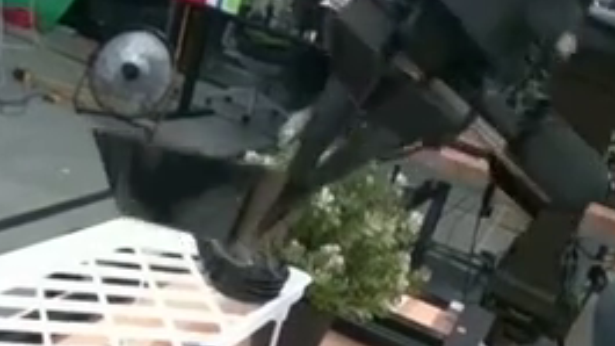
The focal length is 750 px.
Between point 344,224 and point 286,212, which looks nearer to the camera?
point 286,212

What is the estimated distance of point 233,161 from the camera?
33.5cm

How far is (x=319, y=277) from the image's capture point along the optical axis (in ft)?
1.968

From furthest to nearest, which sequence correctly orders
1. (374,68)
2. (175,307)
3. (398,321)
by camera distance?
(398,321), (175,307), (374,68)

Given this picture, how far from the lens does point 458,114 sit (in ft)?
1.061

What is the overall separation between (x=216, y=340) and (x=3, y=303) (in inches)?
4.53

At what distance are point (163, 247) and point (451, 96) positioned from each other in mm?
253

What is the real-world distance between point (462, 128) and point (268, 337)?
0.395 meters

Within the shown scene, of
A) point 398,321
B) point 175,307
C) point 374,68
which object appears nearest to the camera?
point 374,68

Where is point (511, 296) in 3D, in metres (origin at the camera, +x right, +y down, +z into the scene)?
(0.201, 0.121, 0.733)

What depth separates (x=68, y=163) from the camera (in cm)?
354.0

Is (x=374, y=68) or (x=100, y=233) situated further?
(x=100, y=233)

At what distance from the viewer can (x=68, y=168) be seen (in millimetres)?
3473

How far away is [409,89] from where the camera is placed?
0.315 meters

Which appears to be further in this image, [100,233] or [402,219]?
[402,219]

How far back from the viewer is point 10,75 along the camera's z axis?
4596 mm

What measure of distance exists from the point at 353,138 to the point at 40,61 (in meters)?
4.934

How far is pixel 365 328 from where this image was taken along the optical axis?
30.56 inches

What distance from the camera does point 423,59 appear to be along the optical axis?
0.310m

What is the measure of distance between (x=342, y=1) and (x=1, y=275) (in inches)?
9.37

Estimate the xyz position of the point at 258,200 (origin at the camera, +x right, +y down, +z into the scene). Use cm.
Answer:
(-2.2, 1.3, 34.4)

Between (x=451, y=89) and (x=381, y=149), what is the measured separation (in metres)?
0.040

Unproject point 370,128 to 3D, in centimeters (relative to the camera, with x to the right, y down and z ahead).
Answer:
(2.7, -1.8, 32.9)
